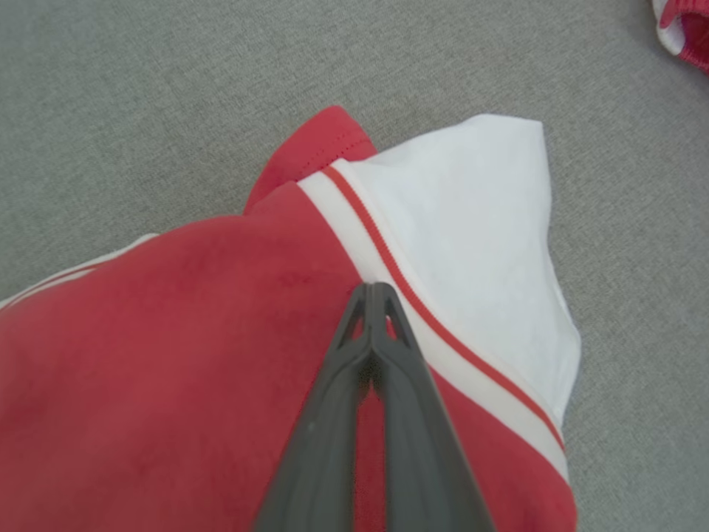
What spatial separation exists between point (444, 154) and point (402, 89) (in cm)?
6.3

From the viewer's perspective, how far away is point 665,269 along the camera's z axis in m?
0.16

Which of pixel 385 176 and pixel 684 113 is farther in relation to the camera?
pixel 684 113

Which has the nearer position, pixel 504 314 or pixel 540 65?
pixel 504 314

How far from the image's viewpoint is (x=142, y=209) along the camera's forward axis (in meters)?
0.14

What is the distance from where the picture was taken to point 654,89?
0.17m

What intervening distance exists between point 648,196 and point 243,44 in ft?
0.66

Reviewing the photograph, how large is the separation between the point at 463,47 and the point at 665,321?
6.22 inches

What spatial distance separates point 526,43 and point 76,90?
209mm

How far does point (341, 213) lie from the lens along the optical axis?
0.350 ft

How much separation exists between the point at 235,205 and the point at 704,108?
239 mm

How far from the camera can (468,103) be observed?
0.16m

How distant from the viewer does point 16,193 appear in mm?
145

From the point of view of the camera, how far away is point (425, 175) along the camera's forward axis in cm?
11.2

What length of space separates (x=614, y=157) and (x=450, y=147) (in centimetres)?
10.2

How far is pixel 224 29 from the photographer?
163 millimetres

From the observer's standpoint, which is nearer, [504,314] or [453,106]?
[504,314]

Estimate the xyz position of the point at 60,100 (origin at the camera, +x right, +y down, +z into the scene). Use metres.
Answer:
(-0.128, -0.072, 0.154)

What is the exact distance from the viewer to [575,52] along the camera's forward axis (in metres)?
0.17

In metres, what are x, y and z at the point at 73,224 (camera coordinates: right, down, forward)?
(-0.111, -0.017, 0.143)

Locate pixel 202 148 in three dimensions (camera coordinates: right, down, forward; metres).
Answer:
(-0.064, -0.049, 0.151)
